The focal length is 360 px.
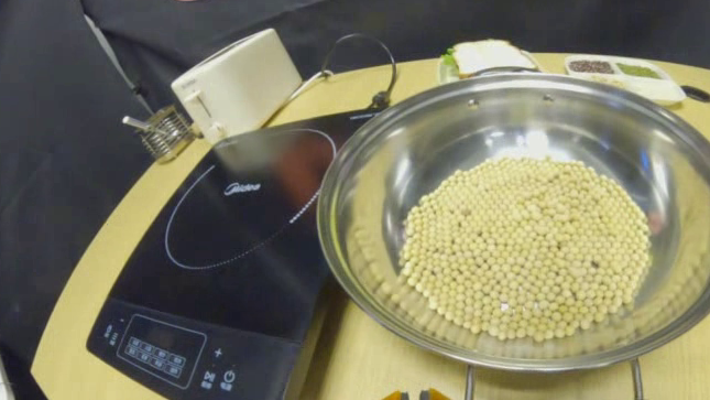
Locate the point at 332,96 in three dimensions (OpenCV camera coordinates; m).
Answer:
(-0.042, -0.203, 0.587)

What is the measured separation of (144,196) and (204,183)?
0.285 m

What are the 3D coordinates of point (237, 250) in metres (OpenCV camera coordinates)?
(-0.098, 0.044, 0.277)

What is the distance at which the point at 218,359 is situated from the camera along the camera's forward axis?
19.9 centimetres

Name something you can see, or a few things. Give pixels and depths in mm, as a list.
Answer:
- induction cooktop (228, 267): 265 mm

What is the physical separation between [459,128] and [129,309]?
36.2 cm

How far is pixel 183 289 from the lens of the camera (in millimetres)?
264

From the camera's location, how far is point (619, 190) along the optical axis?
8.87 inches

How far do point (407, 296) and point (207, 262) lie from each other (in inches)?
6.79

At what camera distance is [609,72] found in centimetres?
37.6

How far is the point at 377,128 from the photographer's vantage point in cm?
30.3

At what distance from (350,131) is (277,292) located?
205 mm

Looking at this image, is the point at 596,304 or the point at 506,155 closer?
the point at 596,304

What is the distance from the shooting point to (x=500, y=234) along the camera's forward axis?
236 mm

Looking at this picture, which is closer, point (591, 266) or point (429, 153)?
point (591, 266)

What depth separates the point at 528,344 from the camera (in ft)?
0.551

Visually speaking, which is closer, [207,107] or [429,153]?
[429,153]

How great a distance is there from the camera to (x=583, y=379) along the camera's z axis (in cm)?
15.2
